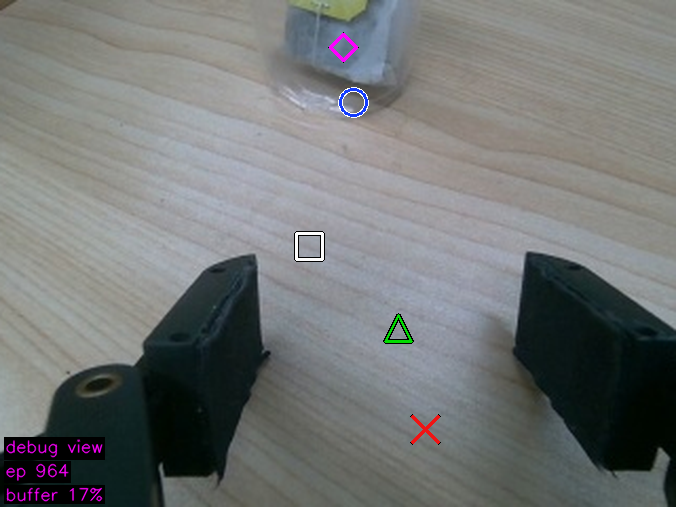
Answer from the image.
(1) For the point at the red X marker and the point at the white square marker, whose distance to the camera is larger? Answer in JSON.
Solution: {"result": "point at the white square marker"}
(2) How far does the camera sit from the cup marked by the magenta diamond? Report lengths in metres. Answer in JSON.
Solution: {"result_m": 0.138}
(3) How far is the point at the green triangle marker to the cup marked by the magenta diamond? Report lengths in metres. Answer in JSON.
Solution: {"result_m": 0.086}
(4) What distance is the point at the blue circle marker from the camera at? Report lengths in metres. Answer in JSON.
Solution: {"result_m": 0.145}
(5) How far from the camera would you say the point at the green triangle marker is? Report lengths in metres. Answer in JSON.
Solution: {"result_m": 0.109}
